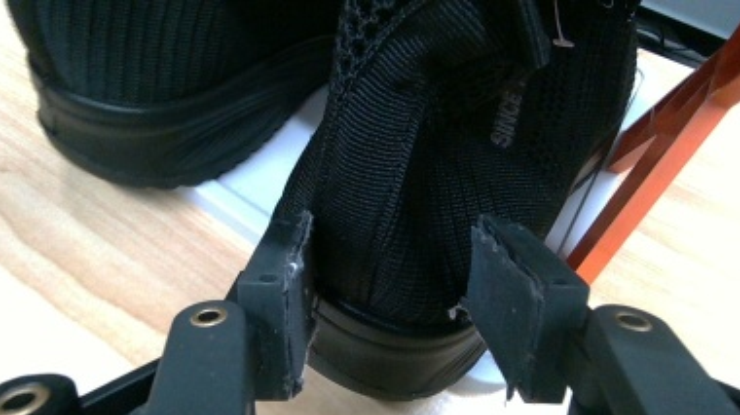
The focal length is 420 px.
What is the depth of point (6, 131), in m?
0.207
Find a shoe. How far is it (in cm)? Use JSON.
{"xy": [174, 80], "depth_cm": 15.5}
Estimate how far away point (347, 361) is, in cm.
11.8
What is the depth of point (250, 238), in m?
0.182
